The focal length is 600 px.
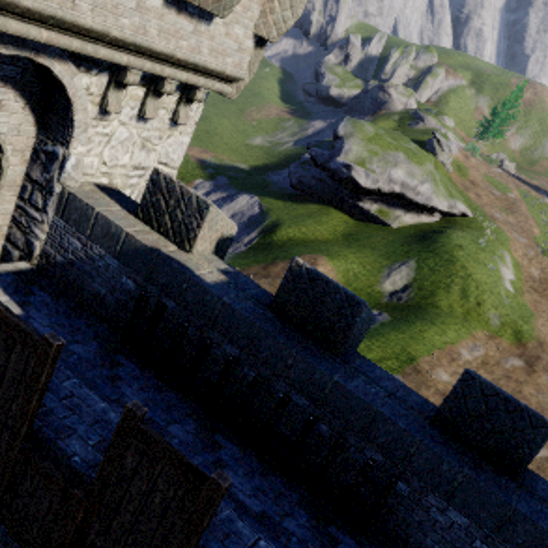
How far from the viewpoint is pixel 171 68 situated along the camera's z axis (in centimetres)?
1068

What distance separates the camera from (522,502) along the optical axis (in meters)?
7.68

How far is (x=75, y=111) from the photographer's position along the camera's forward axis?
978 cm

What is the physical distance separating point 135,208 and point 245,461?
498cm

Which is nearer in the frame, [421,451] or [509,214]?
[421,451]

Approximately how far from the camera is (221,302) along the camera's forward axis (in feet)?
30.1

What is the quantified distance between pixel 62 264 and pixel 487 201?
5482 cm

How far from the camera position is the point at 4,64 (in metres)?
9.23

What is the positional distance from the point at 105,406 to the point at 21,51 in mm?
5113

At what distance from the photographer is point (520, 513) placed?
24.5 ft

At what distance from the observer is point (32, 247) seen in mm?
10839

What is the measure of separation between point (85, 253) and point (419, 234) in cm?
4048

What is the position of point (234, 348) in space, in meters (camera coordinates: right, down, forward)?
(-0.59, 1.16, 9.16)

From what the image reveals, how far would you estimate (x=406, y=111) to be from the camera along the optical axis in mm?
71472

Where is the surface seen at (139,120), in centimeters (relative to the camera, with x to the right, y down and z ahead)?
(-251, -285, 1129)

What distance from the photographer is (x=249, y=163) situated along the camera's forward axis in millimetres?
68766

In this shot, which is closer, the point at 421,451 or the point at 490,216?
the point at 421,451

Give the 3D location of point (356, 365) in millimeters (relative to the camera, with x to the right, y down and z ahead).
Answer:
(1272, 1417, 9145)

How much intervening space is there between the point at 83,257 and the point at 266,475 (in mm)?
4851

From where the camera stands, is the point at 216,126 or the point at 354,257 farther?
the point at 216,126

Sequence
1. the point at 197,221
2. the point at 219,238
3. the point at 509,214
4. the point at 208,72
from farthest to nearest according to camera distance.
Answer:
the point at 509,214
the point at 208,72
the point at 219,238
the point at 197,221

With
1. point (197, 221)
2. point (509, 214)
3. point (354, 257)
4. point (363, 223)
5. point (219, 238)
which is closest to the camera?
point (197, 221)

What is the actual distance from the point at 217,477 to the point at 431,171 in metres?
49.9
